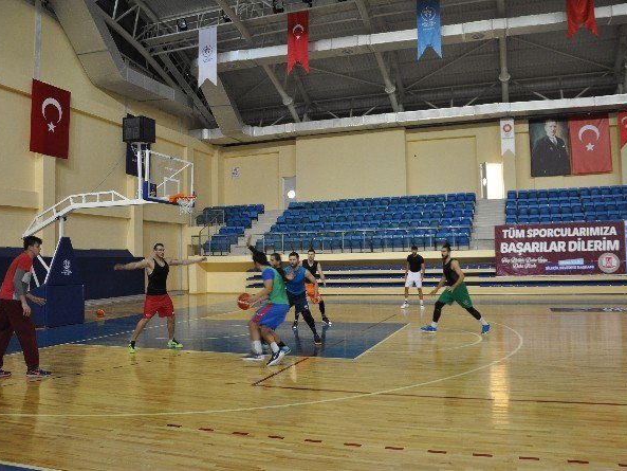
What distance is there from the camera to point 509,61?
22222mm

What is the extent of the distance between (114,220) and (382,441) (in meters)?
19.2

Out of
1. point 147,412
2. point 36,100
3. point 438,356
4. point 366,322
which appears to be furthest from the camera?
point 36,100

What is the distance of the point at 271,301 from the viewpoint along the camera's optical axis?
7.24 m

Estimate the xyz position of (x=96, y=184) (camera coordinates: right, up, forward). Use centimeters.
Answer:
(-839, 197, 1997)

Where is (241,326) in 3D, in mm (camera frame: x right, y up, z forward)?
(-1622, -2056, 11574)

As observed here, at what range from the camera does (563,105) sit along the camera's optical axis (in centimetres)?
2161

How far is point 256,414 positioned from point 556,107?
70.0ft

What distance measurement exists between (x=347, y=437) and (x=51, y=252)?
1626cm

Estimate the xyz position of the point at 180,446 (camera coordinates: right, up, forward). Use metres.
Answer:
(-1.06, -1.67, 4.08)

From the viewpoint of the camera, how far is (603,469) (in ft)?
11.0

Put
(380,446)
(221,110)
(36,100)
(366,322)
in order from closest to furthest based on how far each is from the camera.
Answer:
(380,446), (366,322), (36,100), (221,110)

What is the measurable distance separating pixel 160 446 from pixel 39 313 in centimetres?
934

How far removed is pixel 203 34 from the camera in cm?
1945

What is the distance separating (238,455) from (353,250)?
17127mm

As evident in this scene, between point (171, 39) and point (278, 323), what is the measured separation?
702 inches

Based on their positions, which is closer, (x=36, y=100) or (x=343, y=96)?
(x=36, y=100)

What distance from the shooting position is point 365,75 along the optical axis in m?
23.8

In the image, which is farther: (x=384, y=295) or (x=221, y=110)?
(x=221, y=110)

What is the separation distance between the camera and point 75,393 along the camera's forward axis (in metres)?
5.90

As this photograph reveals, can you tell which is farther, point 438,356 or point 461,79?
point 461,79

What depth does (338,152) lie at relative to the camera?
2566cm

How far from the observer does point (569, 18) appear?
16090mm
